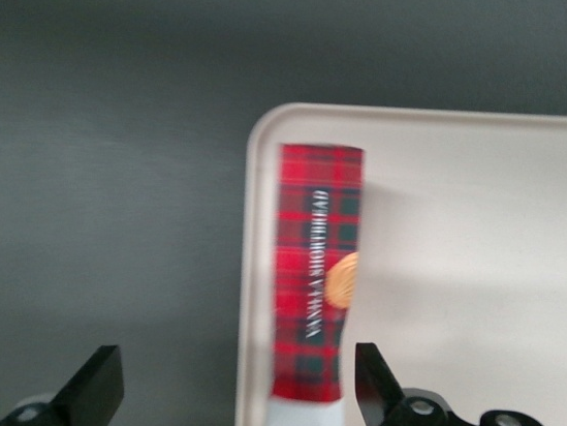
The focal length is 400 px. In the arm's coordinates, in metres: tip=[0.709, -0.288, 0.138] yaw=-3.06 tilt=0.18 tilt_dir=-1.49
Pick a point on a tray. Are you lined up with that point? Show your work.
Tray: pixel (469, 266)
Going straight down, the gripper lands at: (247, 293)
Error right in the image ≈ 0.163 m
Error up in the image ≈ 0.018 m
Image right, in the arm's axes = (cos(yaw), sin(yaw)) = (cos(-3.06), sin(-3.06)) = (-0.997, -0.082)
Image up, in the arm's axes = (-sin(yaw), cos(yaw)) = (0.082, -0.997)
Move = error right × image right + error up × image up = 0.163 × (-0.997, -0.082) + 0.018 × (0.082, -0.997) = (-0.161, -0.031) m
New position = tip + move = (0.709, -0.288) + (-0.161, -0.031) = (0.548, -0.319) m
Distance to move = √((-0.161)² + (-0.031)²) = 0.164 m
Lined up (within 0.02 m)? 0.164 ≥ 0.02, so no
